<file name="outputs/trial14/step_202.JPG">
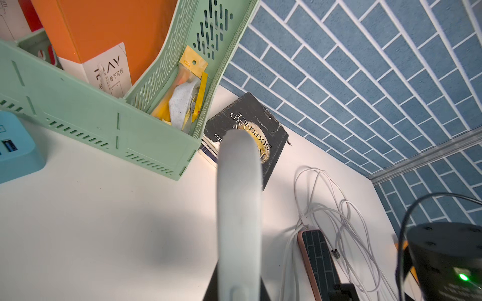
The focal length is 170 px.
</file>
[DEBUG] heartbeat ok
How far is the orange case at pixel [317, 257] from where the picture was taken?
Around 11.9 inches.

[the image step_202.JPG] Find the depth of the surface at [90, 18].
The camera is 5.5 inches from the surface at [90, 18].

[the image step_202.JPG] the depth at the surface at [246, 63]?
Estimated at 16.0 inches.

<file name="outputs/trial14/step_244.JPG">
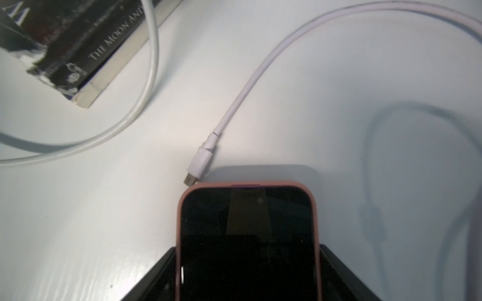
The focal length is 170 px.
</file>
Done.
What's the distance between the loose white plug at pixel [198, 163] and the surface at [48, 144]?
They're about 4.0 inches apart.

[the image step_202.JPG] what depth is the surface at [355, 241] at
16.5 inches from the camera.

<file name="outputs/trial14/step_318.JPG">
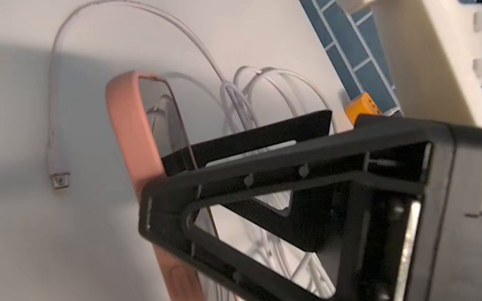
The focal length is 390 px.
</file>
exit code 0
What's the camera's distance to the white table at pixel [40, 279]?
Depth: 7.1 inches.

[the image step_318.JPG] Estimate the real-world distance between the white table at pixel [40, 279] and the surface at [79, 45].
approx 5.7 inches

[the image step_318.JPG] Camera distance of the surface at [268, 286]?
Its depth is about 4.4 inches.

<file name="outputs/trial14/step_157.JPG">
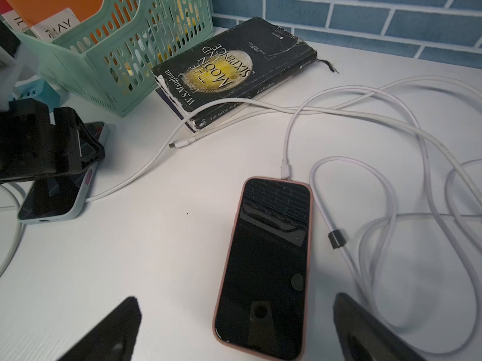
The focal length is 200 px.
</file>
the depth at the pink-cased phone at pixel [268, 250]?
It's 7.5 inches away.

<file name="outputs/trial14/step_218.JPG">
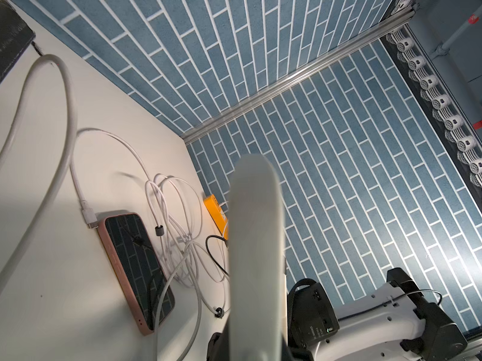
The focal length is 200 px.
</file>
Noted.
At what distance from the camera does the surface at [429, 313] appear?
Roughly 9.9 inches.

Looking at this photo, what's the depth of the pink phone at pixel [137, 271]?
That's 10.3 inches.

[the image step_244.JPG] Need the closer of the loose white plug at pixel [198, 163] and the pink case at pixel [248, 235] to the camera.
The pink case is closer.

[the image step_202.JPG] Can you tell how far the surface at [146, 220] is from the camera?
Its depth is about 7.9 inches.

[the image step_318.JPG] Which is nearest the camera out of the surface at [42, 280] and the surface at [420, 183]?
The surface at [420, 183], I think.

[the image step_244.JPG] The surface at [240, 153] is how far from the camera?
Roughly 4.3 inches.

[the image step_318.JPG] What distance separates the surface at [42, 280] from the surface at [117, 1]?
Looks like 8.2 inches.

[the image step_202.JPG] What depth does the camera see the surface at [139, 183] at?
About 8.5 inches from the camera.

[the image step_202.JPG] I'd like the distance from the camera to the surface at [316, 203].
It's about 16.0 inches away.

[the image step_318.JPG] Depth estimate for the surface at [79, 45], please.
10.2 inches from the camera.

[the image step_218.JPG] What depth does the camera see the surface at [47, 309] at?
I'd say 6.7 inches.

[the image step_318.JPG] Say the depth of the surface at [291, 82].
Looks like 19.5 inches.

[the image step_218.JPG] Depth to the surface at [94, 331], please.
Roughly 7.6 inches from the viewpoint.

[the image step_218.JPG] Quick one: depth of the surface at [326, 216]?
It's 27.7 inches away.

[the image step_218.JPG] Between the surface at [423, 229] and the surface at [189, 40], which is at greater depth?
I think the surface at [423, 229].

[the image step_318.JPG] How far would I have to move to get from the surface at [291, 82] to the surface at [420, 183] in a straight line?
Roughly 15.8 inches in a straight line.

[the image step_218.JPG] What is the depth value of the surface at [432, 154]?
Roughly 26.1 inches.

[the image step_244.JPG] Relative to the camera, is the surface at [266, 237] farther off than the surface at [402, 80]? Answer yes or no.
No

